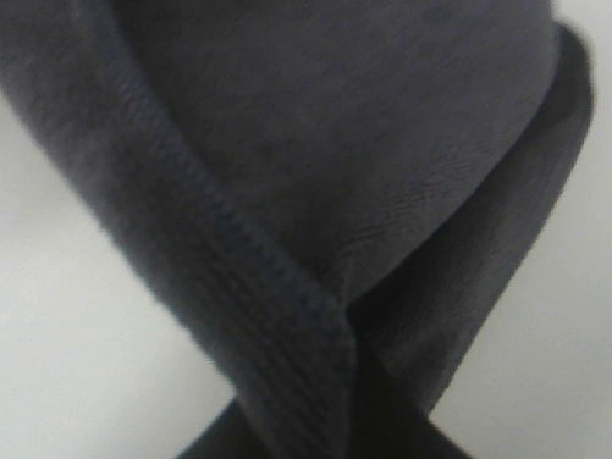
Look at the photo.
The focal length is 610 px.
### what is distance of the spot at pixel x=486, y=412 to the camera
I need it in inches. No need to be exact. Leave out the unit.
10

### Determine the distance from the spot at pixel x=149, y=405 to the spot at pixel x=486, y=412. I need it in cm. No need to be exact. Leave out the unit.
14

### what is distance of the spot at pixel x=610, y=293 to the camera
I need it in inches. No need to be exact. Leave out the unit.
11

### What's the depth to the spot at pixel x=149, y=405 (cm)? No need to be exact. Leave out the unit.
23

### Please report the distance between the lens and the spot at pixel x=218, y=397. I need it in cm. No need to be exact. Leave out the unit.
24

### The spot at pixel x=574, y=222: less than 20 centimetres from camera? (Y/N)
N

